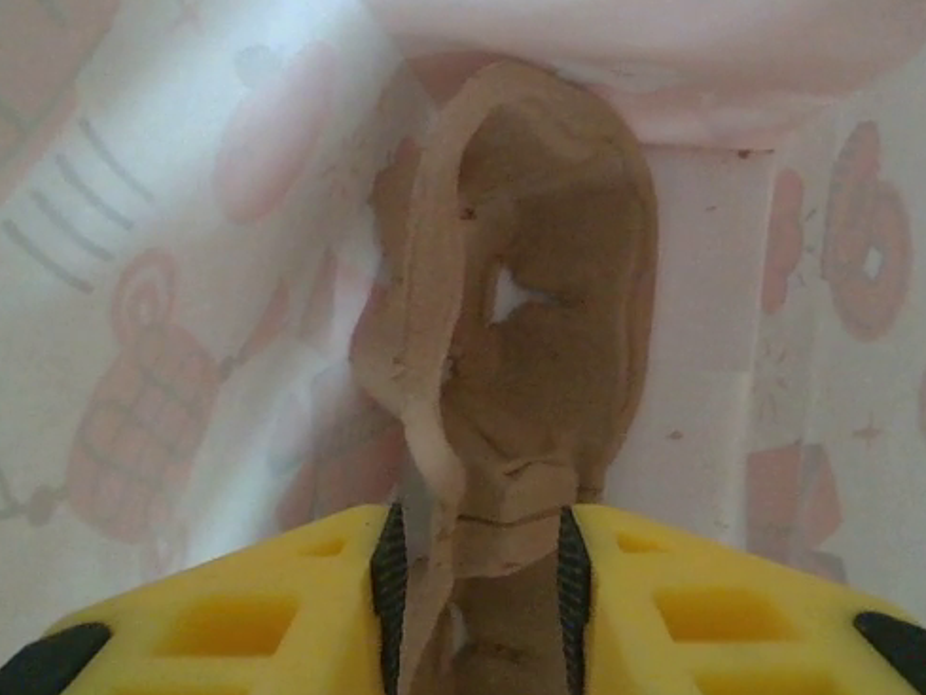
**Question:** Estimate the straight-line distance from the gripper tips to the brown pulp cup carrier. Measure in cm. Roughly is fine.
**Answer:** About 14 cm straight-line.

